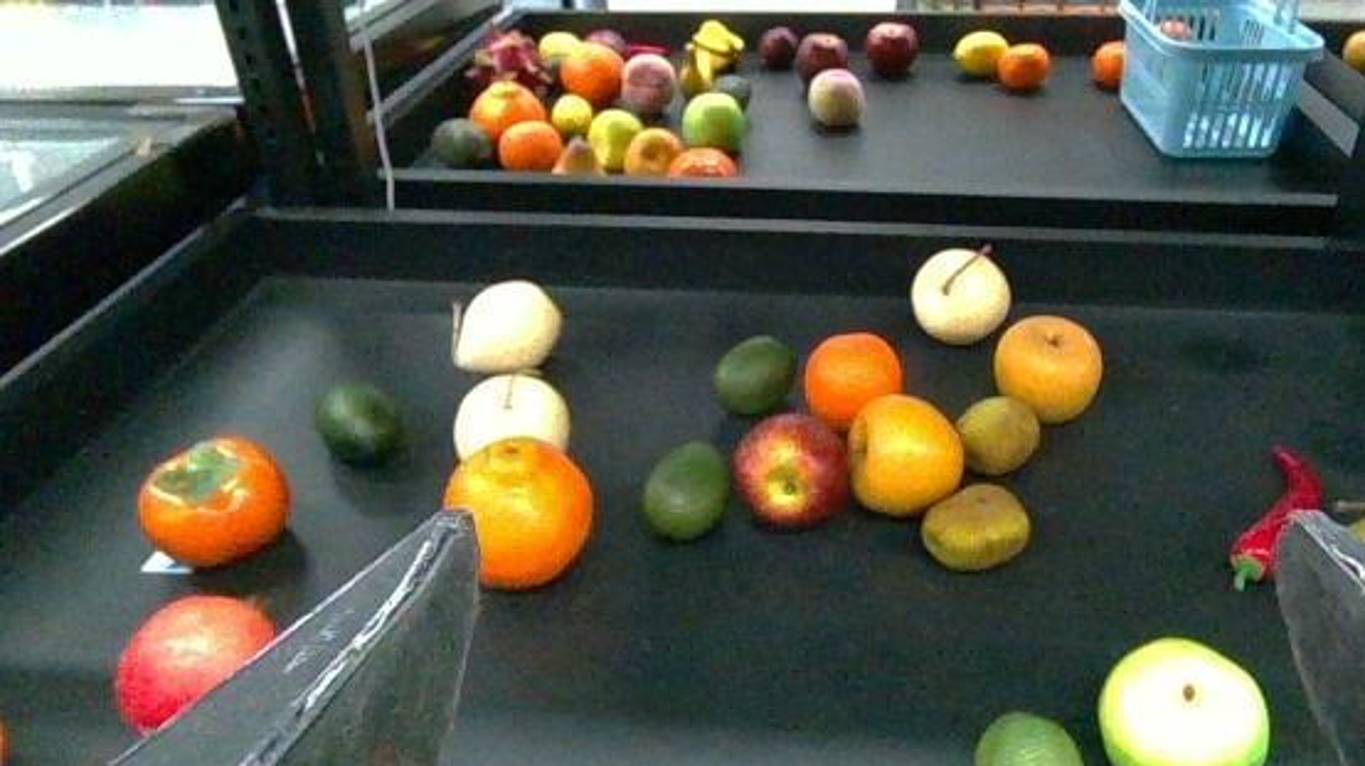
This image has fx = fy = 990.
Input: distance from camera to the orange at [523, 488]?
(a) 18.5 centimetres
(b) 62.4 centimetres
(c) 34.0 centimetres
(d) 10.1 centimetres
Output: (b)
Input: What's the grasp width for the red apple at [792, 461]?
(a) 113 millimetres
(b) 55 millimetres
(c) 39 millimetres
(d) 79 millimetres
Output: (d)
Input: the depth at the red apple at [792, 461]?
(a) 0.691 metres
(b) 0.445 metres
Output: (a)
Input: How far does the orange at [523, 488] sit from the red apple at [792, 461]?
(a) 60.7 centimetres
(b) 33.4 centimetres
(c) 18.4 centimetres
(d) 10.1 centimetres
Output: (c)
